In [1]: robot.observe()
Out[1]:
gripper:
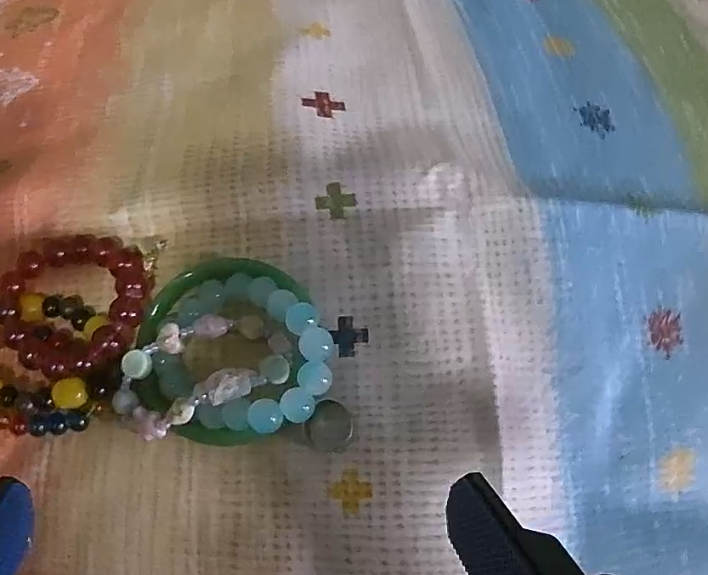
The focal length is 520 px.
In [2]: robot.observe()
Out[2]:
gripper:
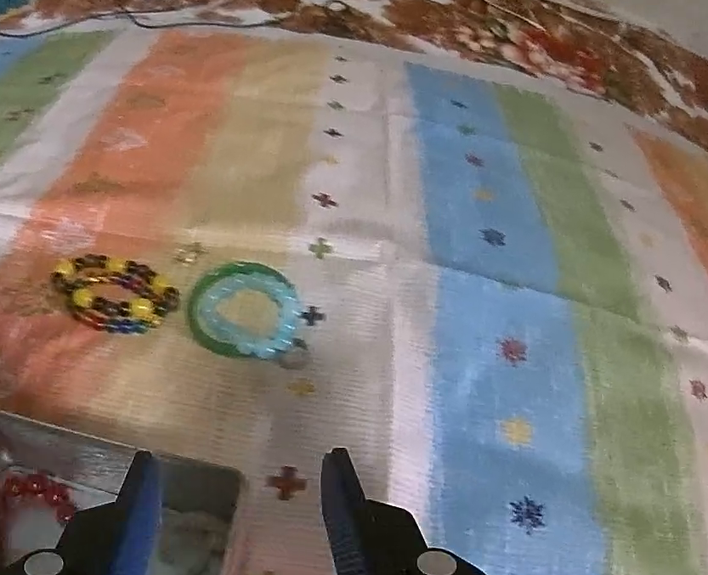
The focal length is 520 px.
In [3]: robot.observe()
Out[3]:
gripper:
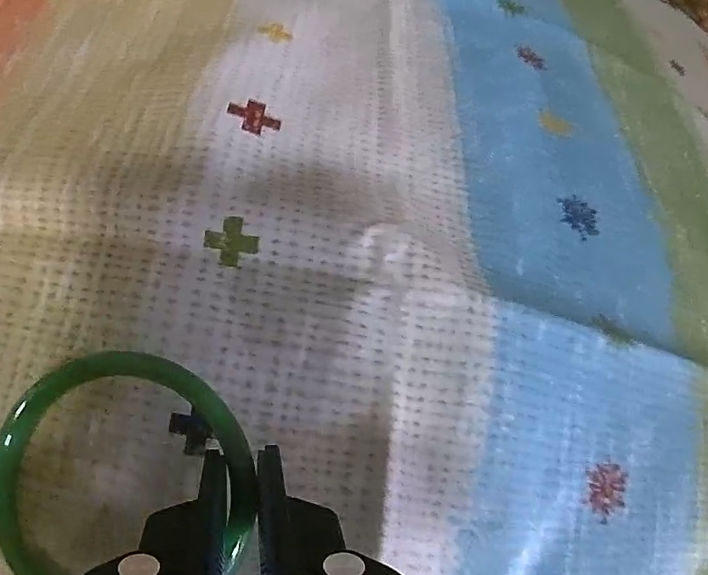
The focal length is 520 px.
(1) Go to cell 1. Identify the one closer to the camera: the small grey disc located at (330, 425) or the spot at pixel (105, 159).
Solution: the small grey disc located at (330, 425)
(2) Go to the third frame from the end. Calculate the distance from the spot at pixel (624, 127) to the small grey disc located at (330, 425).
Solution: About 21.6 cm apart.
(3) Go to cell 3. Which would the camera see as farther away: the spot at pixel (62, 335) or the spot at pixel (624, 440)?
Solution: The spot at pixel (624, 440) sits farther back.
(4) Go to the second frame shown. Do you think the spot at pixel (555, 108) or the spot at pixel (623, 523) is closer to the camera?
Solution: That would be the spot at pixel (623, 523).
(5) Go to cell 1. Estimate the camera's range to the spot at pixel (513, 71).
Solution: Close to 25.6 cm.
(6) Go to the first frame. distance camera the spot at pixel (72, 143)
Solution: 23.3 cm, roughly.
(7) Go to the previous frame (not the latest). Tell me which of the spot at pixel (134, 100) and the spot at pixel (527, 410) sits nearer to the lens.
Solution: The nearer one is the spot at pixel (527, 410).
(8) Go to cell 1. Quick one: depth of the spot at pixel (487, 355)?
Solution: The camera is 19.0 cm from the spot at pixel (487, 355).
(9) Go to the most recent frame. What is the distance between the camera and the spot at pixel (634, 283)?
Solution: The depth is 20.8 cm.
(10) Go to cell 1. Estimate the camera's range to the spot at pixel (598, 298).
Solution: Estimated at 20.0 cm.
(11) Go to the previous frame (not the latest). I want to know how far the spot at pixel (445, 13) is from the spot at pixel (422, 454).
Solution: I get 73.4 cm.
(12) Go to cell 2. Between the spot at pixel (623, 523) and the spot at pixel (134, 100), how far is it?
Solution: approx 55.8 cm
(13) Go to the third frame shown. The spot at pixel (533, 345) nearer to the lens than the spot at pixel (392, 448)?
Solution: No.
